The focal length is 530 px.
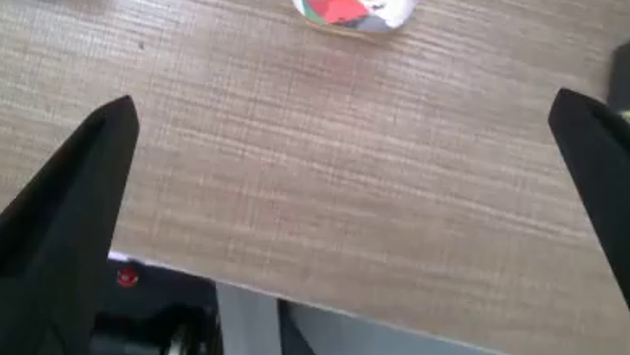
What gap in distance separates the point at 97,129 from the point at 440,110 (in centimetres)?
19.4

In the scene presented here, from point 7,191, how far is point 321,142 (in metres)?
0.166

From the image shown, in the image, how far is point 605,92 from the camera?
26.6 cm

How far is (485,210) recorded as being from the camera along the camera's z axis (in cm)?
27.1

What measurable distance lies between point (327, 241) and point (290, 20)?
0.115 meters

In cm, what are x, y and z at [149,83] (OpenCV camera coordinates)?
(-8.6, -4.9, 26.8)

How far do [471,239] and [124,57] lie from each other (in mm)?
201

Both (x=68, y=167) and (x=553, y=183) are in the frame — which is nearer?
(x=68, y=167)

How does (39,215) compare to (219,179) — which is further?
(219,179)

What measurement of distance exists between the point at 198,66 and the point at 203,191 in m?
0.064

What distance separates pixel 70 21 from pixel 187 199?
112 mm

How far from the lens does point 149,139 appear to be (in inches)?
10.63

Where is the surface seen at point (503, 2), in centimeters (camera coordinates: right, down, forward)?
(9.6, -8.9, 26.6)

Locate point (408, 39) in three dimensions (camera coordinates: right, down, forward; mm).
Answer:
(47, -71, 267)

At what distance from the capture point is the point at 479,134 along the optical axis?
269mm

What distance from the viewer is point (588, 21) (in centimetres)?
26.5

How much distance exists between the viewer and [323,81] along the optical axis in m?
0.268

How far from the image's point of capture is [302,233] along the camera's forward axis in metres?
0.272

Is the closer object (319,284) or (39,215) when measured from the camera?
(39,215)

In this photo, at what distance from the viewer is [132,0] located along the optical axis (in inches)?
10.53

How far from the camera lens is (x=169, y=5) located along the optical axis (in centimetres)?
26.7
